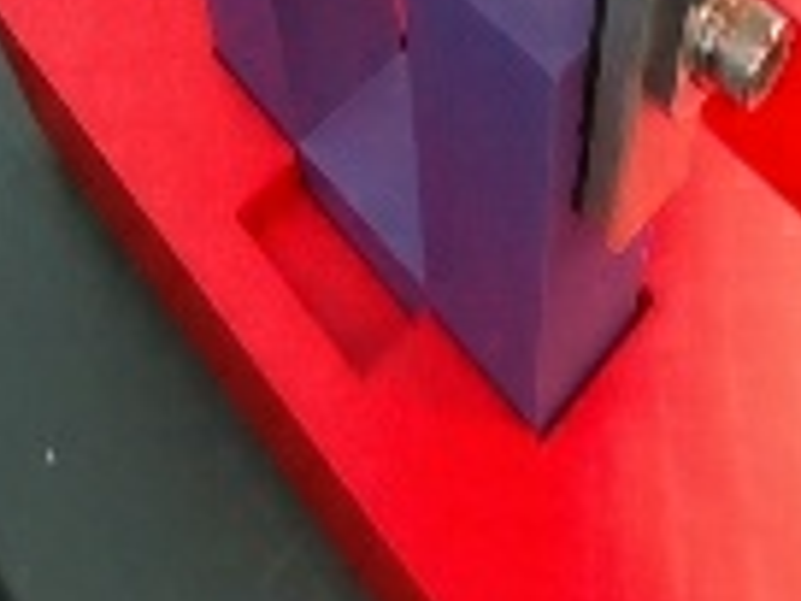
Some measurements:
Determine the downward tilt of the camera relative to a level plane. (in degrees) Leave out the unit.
58
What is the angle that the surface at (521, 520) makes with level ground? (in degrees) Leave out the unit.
0
